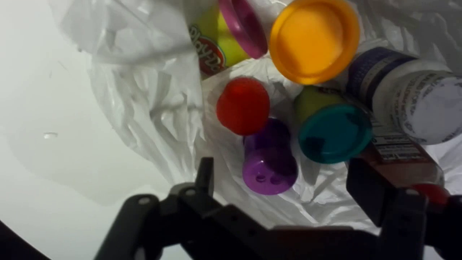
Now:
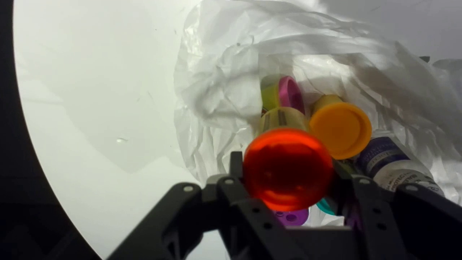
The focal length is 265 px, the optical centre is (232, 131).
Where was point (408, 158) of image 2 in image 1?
[414, 58]
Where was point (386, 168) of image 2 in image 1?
[388, 78]
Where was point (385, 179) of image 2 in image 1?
[390, 93]
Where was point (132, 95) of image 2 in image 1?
[40, 70]
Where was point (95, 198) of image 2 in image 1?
[48, 215]
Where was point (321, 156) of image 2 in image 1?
moved
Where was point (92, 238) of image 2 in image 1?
out of view
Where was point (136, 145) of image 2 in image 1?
[71, 137]
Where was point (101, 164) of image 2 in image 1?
[39, 172]
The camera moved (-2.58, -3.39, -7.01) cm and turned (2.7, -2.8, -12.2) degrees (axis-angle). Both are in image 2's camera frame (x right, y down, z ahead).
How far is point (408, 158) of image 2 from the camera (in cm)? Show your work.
Match in image 1: (414, 58)
Lens distortion: small
Without the rotation = (414, 58) rotated by (-2.7, 2.8, 12.2) degrees = (442, 111)
Disparity in y = 111 − 158 = -47 px
Pixels from centre = 111 − 131 = -20 px
Depth = (focal length × move down − pixels from centre × move ahead) / disparity = (265 × (-3.39) − (-20) × (-7.01)) / (-47) = (-898.35 − 140.2) / (-47) = -1038.55 / (-47) = 22.1 cm
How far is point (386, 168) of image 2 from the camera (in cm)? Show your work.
Match in image 1: (388, 78)
Lens distortion: small
Without the rotation = (388, 78) rotated by (-2.7, 2.8, 12.2) degrees = (412, 126)
Disparity in y = 126 − 168 = -42 px
Pixels from centre = 126 − 131 = -5 px
Depth = (focal length × move down − pixels from centre × move ahead) / disparity = (265 × (-3.39) − (-5) × (-7.01)) / (-42) = (-898.35 − 35.05) / (-42) = -933.4 / (-42) = 22.2 cm
